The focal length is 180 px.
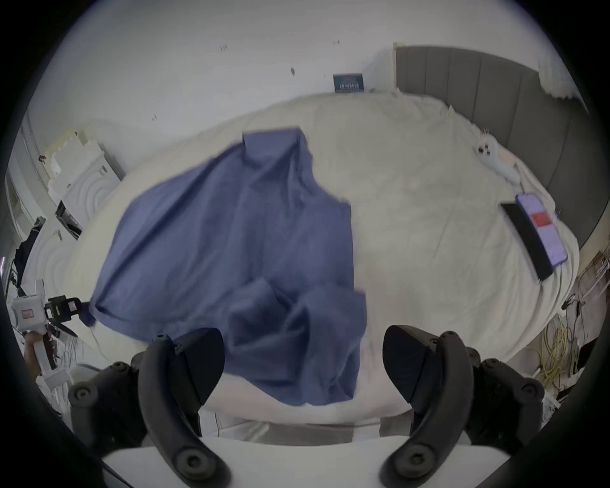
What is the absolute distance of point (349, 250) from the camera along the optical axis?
19.7 centimetres

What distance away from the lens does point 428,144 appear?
0.946 feet

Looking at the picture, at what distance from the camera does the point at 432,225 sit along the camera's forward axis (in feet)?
0.637

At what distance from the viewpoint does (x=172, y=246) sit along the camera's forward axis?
252 millimetres

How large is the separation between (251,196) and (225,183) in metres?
0.077

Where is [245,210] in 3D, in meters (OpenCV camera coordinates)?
(-0.089, -0.050, 0.254)

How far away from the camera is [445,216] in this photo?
0.646 feet

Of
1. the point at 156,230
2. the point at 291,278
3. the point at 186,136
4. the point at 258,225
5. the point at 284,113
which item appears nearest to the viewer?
the point at 291,278

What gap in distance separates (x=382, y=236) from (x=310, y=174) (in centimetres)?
15.9

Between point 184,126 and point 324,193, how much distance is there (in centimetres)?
127.0

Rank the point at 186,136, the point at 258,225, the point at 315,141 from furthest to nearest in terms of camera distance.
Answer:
the point at 186,136 > the point at 315,141 > the point at 258,225

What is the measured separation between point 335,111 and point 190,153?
0.541 m

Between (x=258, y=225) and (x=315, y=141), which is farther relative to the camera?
(x=315, y=141)

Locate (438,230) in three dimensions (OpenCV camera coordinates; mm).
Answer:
(168, -17, 188)

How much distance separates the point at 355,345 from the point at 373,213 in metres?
0.158

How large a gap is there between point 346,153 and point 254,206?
0.199 m

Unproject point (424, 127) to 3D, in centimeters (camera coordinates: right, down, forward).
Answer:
(30.6, -29.9, 33.2)

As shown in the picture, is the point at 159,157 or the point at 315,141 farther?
the point at 159,157

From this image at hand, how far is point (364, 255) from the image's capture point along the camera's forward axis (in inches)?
7.54

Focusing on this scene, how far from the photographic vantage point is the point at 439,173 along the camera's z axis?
0.788 ft

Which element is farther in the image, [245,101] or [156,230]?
[245,101]

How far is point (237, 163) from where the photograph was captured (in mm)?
326

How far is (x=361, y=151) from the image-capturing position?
306 mm
